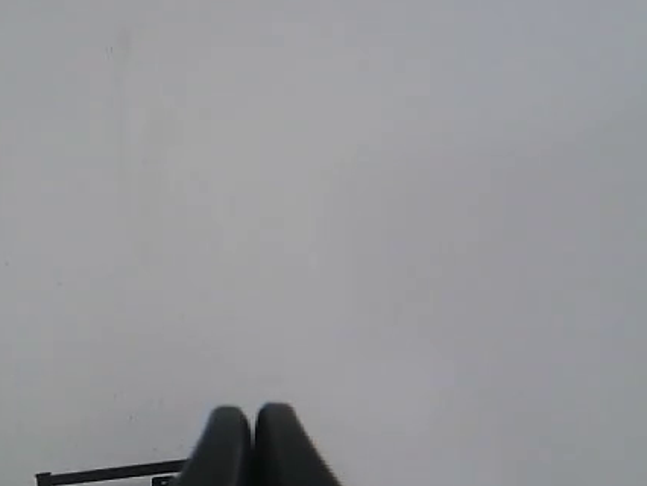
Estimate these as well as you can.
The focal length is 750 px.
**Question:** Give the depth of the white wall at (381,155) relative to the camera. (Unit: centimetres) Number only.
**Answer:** 74.2

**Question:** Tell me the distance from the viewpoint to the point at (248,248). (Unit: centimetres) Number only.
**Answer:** 75.5

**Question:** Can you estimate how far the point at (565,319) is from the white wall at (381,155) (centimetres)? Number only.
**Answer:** 22.6

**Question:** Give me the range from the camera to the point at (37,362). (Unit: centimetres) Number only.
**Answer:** 76.3

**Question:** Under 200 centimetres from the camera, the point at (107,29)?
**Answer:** yes

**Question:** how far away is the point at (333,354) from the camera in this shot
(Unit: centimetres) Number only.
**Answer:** 72.9

